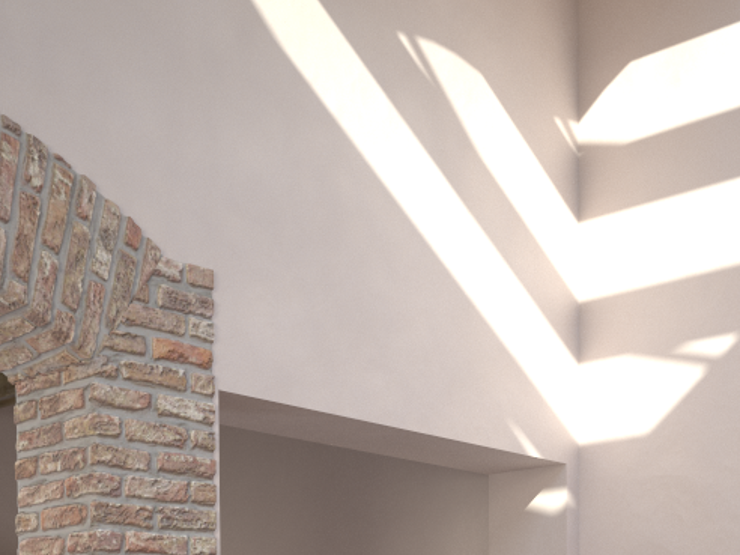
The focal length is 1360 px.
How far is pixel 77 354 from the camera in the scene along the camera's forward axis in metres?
3.82

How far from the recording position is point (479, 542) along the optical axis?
18.8 ft

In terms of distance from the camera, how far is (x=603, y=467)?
5.39 m

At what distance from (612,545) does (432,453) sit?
0.81m

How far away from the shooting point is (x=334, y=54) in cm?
484

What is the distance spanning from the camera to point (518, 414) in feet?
17.1

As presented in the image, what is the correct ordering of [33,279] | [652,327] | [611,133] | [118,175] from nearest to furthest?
[33,279]
[118,175]
[652,327]
[611,133]

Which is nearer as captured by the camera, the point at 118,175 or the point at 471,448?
the point at 118,175

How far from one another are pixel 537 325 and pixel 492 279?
0.99ft

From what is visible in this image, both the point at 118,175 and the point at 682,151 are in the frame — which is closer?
the point at 118,175

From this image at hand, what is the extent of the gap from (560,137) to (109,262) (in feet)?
7.74

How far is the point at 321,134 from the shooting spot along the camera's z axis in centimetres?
471

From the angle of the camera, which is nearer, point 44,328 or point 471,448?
point 44,328

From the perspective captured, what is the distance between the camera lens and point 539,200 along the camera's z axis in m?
5.57

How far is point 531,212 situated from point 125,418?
218 centimetres

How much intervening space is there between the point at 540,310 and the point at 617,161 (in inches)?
26.3

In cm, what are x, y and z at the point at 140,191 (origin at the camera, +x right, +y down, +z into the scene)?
(-64, -22, 410)

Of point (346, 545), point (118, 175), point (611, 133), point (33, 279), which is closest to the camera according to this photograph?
point (33, 279)

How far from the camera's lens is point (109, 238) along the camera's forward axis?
13.0 feet

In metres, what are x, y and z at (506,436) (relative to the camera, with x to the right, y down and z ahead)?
(0.50, 0.56, 5.14)

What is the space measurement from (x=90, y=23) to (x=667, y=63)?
7.91ft

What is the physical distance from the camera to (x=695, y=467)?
5.11 metres

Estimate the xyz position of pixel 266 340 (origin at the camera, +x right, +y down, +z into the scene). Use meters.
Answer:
(-0.31, 0.19, 4.34)
